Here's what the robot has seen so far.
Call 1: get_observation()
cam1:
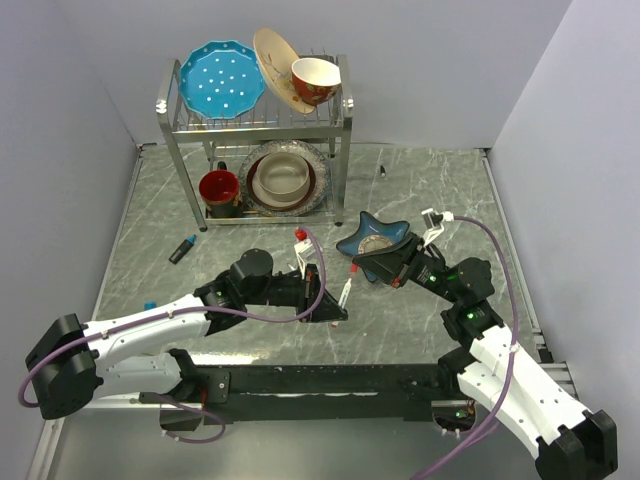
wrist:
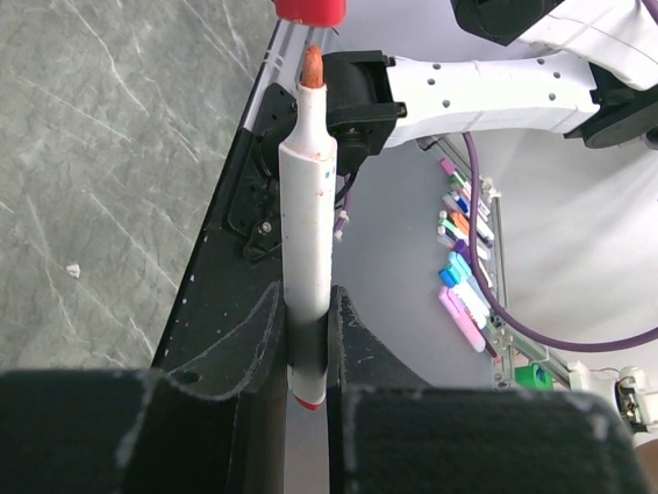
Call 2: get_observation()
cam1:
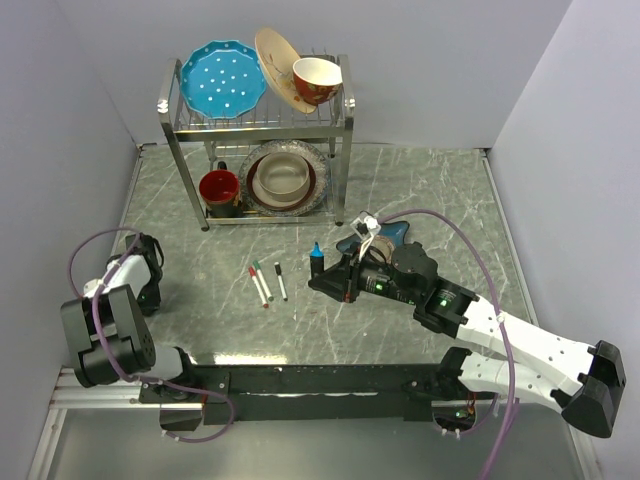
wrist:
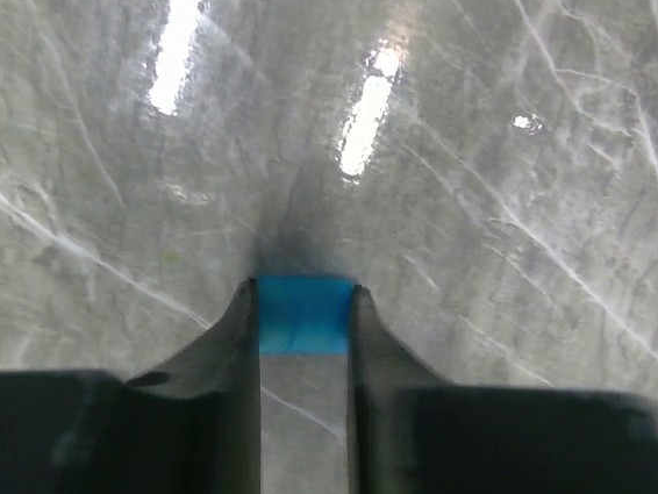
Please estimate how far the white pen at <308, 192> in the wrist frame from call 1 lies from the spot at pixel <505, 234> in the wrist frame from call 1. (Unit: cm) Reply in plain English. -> The distance separating the white pen at <308, 192> in the wrist frame from call 1 and the spot at pixel <505, 234> in the wrist frame from call 1 is roughly 108.8 cm.
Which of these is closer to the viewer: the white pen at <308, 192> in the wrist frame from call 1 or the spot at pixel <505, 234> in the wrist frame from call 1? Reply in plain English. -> Of the white pen at <308, 192> in the wrist frame from call 1 and the spot at pixel <505, 234> in the wrist frame from call 1, the camera is closer to the white pen at <308, 192> in the wrist frame from call 1.
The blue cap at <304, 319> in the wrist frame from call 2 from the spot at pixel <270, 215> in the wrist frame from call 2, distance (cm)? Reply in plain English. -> The segment joining the blue cap at <304, 319> in the wrist frame from call 2 and the spot at pixel <270, 215> in the wrist frame from call 2 has a length of 3.4 cm.
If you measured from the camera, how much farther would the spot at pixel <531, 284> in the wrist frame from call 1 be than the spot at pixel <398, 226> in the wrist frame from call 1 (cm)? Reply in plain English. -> Relative to the camera, the spot at pixel <531, 284> in the wrist frame from call 1 is deeper than the spot at pixel <398, 226> in the wrist frame from call 1 by 65.8 cm.
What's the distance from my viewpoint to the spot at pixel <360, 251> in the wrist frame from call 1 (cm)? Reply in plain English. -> The distance between the lens and the spot at pixel <360, 251> in the wrist frame from call 1 is 53.3 cm.
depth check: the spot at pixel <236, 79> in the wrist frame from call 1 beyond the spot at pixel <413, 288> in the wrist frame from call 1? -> No.
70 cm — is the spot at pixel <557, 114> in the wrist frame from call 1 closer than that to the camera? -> Yes.
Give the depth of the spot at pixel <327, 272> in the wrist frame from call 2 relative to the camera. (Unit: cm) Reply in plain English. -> The camera is separated from the spot at pixel <327, 272> in the wrist frame from call 2 by 15.4 cm.
